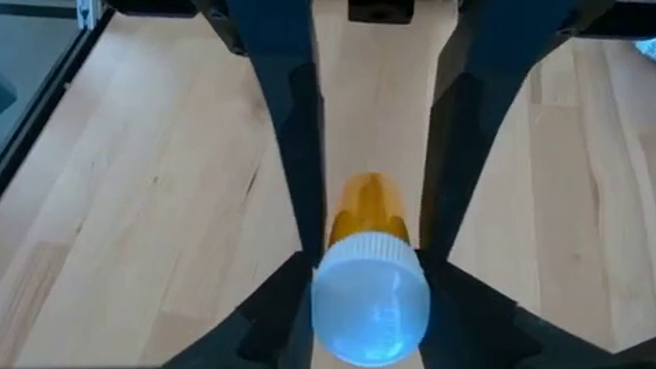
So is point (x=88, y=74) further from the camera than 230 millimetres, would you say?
yes
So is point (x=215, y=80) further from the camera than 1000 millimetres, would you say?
no
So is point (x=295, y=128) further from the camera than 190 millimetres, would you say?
no
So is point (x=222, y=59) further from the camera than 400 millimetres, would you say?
yes
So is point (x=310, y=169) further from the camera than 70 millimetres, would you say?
yes
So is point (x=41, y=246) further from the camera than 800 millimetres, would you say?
no
